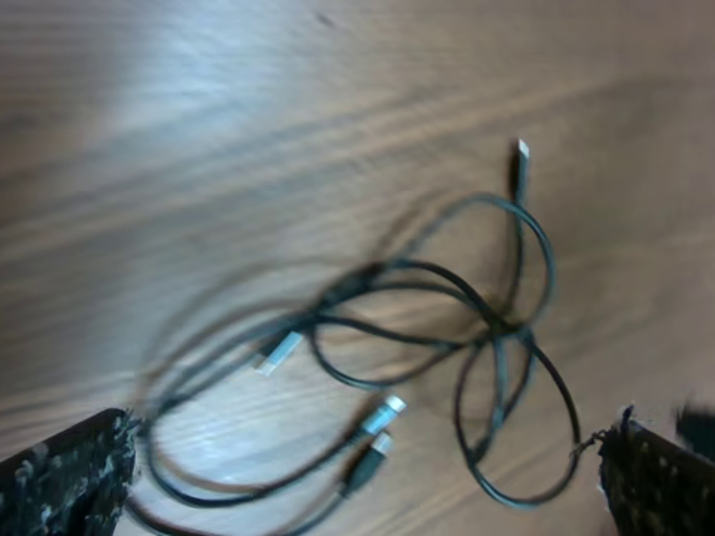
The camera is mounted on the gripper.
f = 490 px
> What's the left-right and up-down distance between where the gripper is pointing and the small plug located at 367,463?
Left 0.4 cm and down 18.0 cm.
> Find the depth of the small plug located at 367,463.
31.5 cm.
